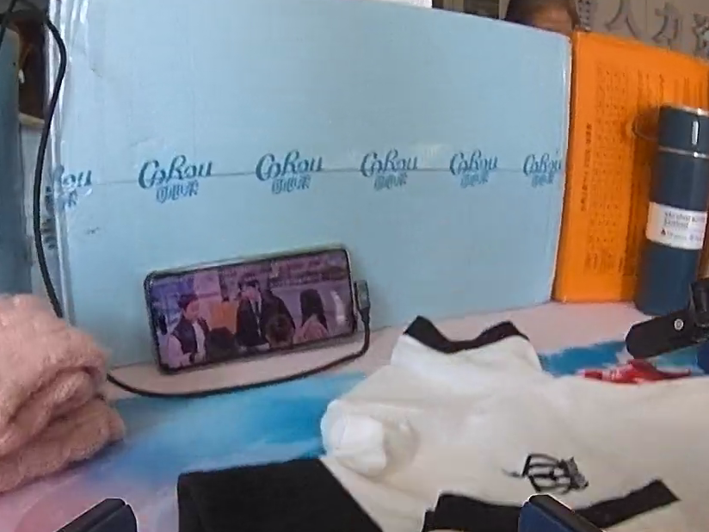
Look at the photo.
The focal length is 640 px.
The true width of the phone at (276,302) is 73 mm.
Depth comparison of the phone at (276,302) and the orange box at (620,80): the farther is the orange box.
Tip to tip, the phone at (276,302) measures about 164 mm.
